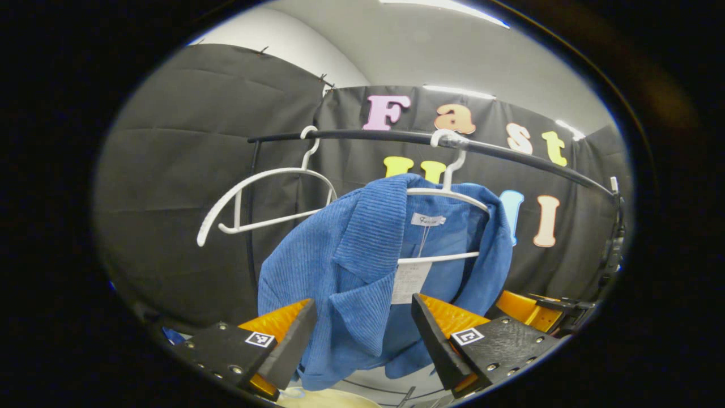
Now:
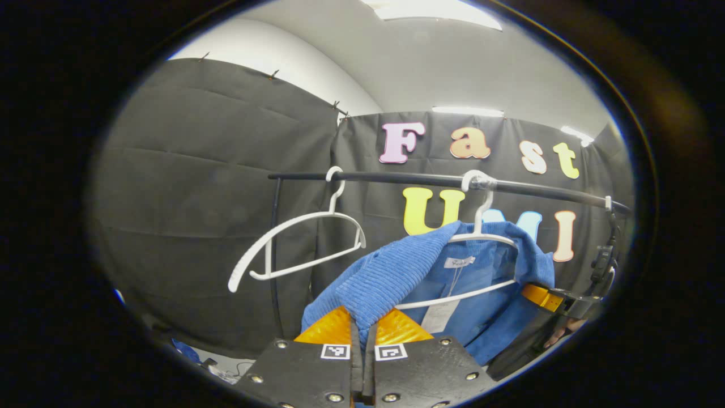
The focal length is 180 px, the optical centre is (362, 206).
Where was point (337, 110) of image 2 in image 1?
[324, 82]
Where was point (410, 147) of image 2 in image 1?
[394, 118]
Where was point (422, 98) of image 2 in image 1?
[413, 76]
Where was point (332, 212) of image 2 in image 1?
[304, 168]
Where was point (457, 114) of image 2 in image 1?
[445, 92]
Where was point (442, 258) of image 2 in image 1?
[408, 213]
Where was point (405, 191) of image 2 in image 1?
[386, 160]
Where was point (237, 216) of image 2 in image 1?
[218, 185]
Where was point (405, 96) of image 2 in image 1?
[395, 72]
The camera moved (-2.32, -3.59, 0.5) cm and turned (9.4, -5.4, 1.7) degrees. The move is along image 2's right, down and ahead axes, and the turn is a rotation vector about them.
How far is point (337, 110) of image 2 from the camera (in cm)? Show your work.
Match in image 1: (324, 82)
Lens distortion: too large to triangulate
Depth by eye ≈ 130.3 cm
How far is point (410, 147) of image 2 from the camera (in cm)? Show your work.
Match in image 1: (394, 118)
Lens distortion: too large to triangulate
Depth by eye ≈ 104.3 cm
